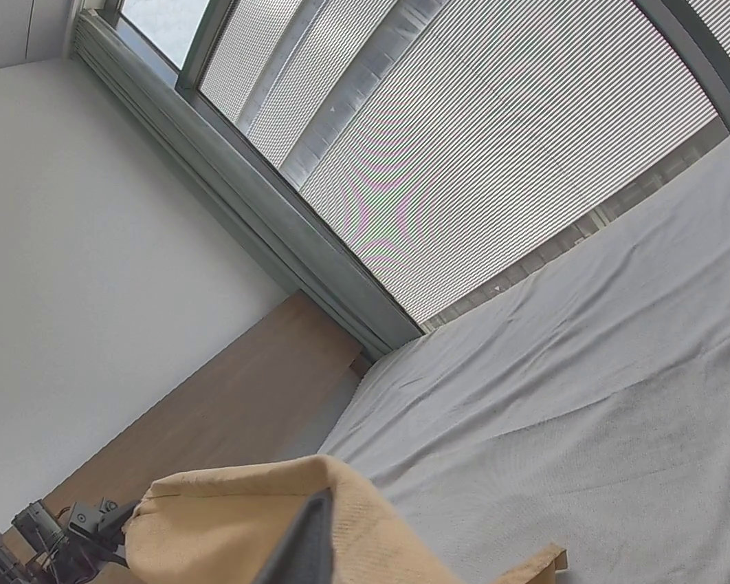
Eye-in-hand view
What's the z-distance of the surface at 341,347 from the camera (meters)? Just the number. 1.53
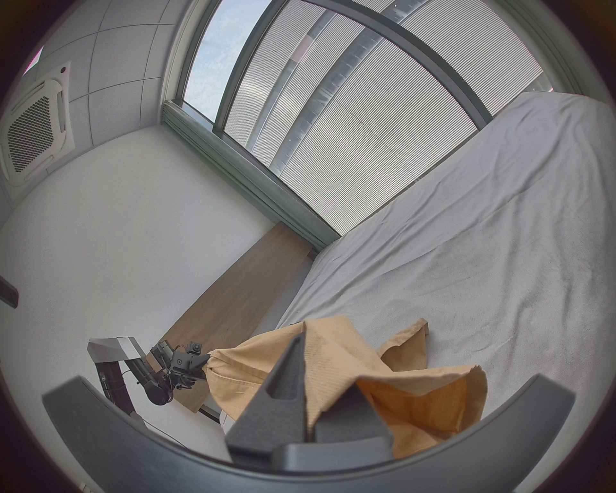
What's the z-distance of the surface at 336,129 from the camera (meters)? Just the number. 1.03
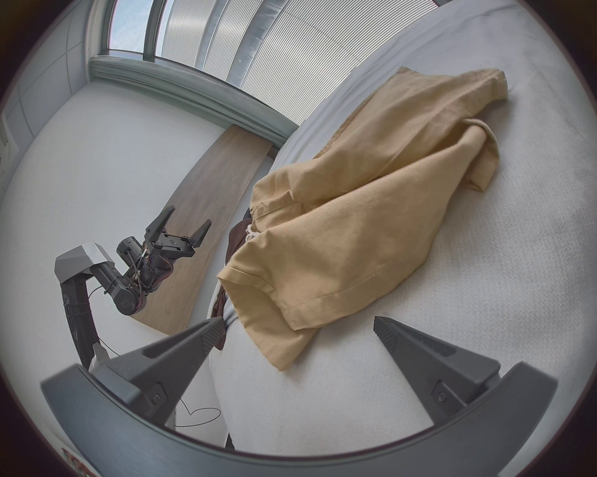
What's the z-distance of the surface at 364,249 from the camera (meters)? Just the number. 0.09
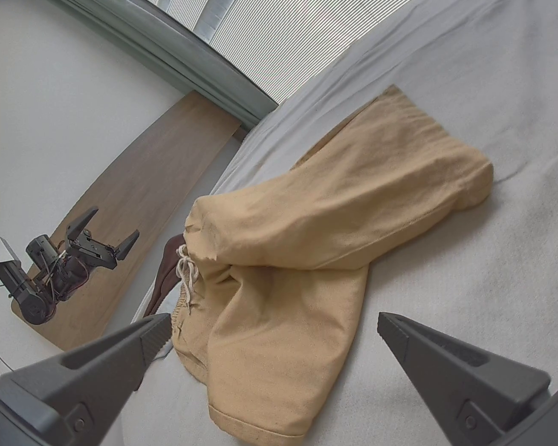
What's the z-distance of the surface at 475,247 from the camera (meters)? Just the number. 0.10
